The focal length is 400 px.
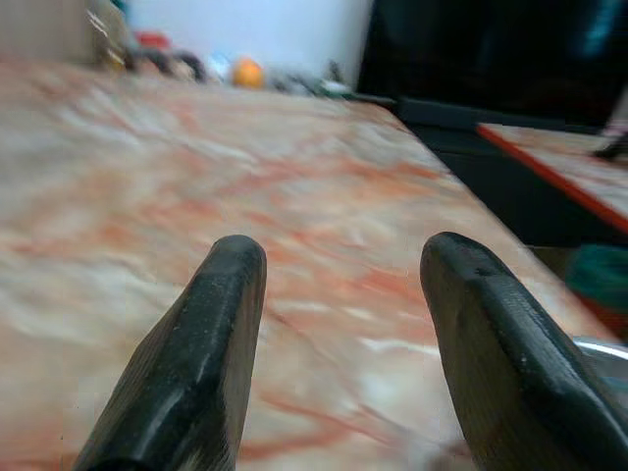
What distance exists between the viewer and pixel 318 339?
0.248 meters

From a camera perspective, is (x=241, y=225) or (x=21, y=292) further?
(x=241, y=225)

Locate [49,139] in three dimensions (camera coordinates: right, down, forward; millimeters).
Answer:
(-300, -105, 438)

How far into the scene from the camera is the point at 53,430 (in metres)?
0.174

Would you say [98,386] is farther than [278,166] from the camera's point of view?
No

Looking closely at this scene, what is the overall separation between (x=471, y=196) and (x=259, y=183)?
26.9 cm

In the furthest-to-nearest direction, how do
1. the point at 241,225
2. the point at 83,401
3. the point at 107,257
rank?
the point at 241,225, the point at 107,257, the point at 83,401

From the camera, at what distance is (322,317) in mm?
267

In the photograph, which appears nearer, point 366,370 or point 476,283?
point 476,283

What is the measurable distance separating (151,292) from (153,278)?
15 mm

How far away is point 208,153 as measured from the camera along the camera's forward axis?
1.571ft

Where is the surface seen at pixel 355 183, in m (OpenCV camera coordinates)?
(0.047, -0.061, 0.478)

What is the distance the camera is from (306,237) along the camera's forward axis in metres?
0.352

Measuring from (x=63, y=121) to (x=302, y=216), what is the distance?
344 millimetres

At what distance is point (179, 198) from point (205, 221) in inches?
1.85

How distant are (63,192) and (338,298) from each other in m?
0.263

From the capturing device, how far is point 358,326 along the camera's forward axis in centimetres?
26.6

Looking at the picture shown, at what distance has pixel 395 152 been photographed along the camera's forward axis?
61.3 centimetres

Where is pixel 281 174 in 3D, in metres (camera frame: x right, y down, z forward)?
(-0.042, -0.069, 0.462)

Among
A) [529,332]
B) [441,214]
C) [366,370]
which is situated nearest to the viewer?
[529,332]

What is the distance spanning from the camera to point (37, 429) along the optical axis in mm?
173

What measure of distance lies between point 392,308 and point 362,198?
0.182 metres

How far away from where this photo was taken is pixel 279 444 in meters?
0.185
